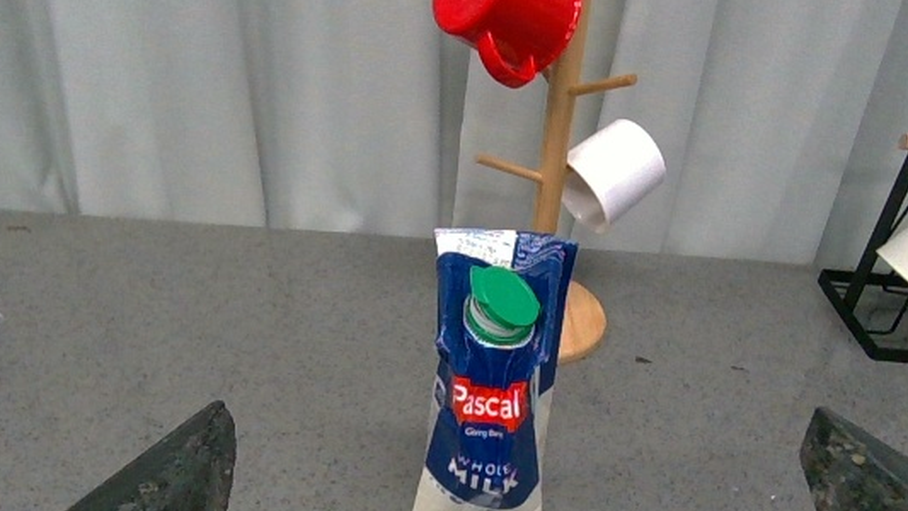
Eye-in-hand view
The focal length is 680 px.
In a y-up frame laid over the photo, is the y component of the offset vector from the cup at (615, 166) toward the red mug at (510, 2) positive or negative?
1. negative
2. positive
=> 2
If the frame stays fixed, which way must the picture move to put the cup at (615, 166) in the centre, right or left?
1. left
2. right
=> 1
